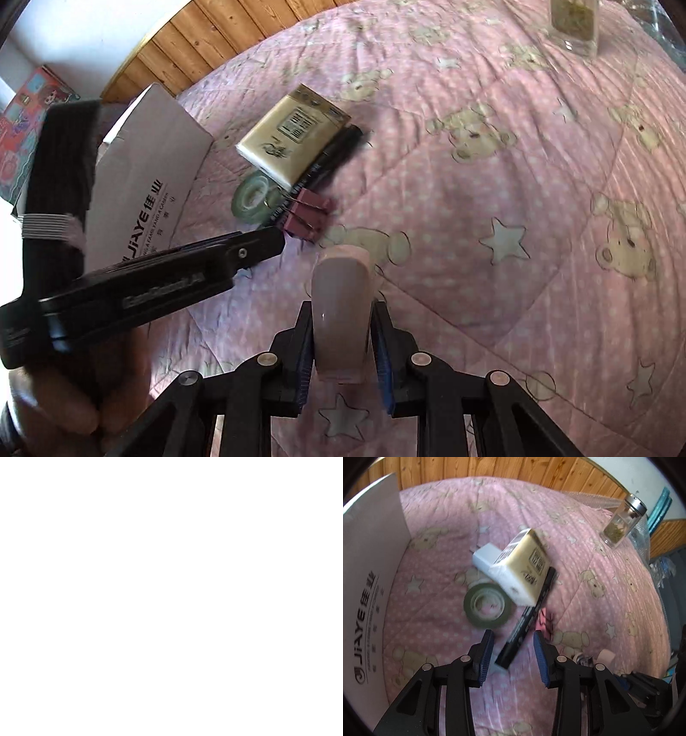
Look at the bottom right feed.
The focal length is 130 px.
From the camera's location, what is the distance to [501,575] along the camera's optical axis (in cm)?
11.0

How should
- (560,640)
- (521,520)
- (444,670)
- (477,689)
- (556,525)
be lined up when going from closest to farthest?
(444,670) < (477,689) < (560,640) < (521,520) < (556,525)

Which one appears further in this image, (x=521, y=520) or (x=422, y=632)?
(x=521, y=520)

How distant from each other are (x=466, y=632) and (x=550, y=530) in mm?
229

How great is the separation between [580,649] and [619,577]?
0.217m

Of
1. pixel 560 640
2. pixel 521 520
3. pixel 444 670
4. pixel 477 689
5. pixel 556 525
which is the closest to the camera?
pixel 444 670

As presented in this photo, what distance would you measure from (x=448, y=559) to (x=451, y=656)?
0.377 feet

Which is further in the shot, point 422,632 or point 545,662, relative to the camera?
point 422,632

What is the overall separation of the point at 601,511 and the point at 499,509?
57.0 centimetres

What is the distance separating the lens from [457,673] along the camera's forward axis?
0.062 metres

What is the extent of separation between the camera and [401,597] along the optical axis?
0.373ft

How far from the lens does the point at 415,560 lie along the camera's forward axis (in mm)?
136

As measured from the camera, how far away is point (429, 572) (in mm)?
135

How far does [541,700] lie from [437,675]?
104mm

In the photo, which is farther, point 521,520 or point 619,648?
point 521,520

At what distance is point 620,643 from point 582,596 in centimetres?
11.0

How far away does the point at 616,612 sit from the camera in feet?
0.589

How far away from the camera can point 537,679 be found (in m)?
0.115

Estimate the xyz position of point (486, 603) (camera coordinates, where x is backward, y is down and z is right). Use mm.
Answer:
(-135, 4, -27)

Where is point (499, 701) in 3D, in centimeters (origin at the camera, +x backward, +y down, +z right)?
(-9.8, 9.7, -1.3)

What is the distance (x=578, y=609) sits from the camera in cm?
16.0

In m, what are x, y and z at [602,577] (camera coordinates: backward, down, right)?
(-0.205, -0.042, 0.169)

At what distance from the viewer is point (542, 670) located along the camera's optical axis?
3.08 inches
